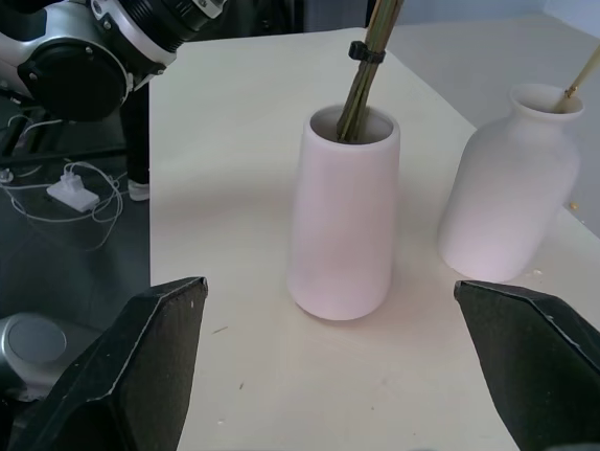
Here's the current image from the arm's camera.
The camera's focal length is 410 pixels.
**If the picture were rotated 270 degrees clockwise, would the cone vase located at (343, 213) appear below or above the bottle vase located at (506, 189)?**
below

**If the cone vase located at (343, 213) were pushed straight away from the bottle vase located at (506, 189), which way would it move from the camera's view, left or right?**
left

